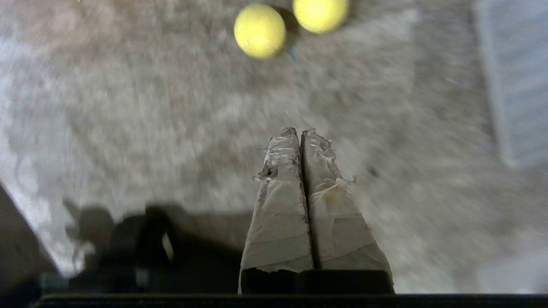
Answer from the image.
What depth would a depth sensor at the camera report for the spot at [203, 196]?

533 mm.

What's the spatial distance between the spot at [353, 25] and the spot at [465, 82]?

184 mm.

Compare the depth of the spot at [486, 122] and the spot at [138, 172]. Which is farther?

The spot at [138, 172].

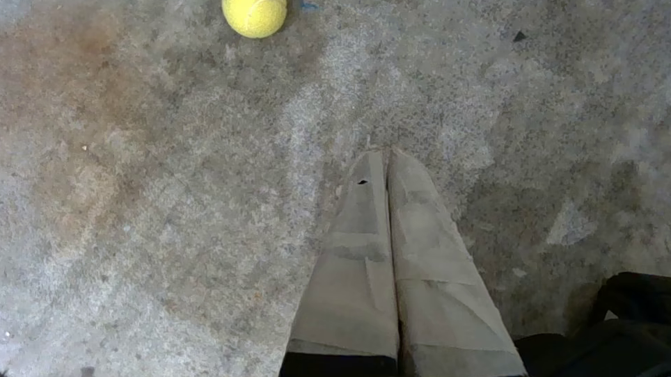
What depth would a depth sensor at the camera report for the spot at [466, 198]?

539 mm.

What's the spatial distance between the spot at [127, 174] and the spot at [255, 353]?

274 mm.

